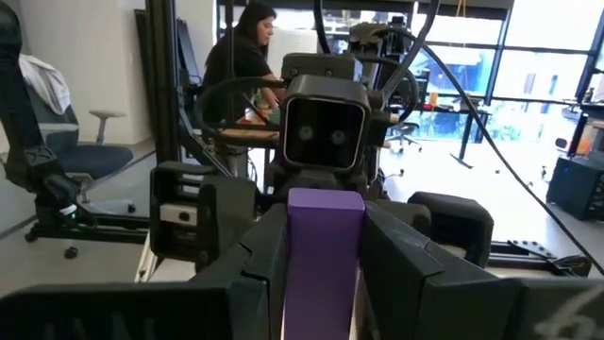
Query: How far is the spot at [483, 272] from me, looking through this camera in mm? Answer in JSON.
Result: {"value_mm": 64}
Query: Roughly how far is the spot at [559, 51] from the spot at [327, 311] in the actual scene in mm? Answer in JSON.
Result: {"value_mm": 5206}
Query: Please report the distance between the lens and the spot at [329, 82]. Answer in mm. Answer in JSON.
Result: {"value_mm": 160}
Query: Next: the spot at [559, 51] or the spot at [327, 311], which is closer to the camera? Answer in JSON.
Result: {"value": "spot at [327, 311]"}
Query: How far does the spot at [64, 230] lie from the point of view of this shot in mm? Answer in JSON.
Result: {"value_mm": 592}
